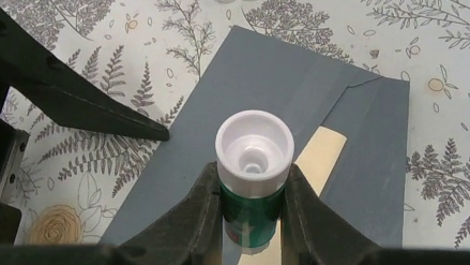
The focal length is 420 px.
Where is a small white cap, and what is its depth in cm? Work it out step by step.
Position in the image: (255, 144)
Edges: (254, 111), (254, 197)
Apparent size = 197 - 111 = 86 px
Real size ≈ 2.2 cm
Distance from the camera = focal length · real size / apparent size = 420 · 2.2 / 86 = 10.7 cm
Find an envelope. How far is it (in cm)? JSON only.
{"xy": [307, 88], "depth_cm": 26.4}
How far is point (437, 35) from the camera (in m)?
0.257
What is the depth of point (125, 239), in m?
0.252
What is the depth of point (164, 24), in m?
0.313
